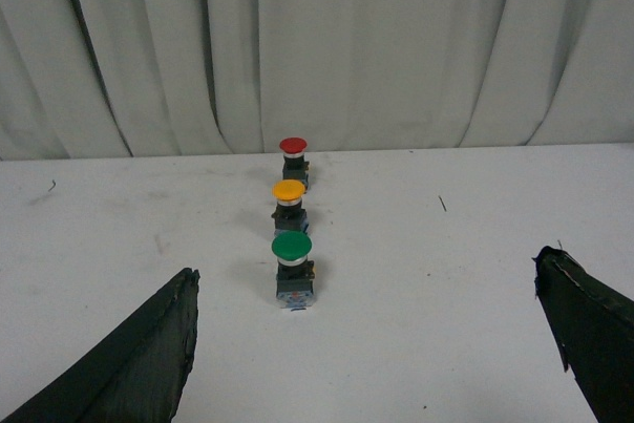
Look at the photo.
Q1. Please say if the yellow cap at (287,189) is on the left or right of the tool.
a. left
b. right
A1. a

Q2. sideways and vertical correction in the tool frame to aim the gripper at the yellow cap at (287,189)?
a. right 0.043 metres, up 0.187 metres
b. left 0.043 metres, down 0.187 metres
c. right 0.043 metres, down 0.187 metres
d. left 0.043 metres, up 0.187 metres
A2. b

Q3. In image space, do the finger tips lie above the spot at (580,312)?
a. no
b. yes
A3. b

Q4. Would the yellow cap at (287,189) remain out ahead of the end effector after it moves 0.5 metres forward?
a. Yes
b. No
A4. b

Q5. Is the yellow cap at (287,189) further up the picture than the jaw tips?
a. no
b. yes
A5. b

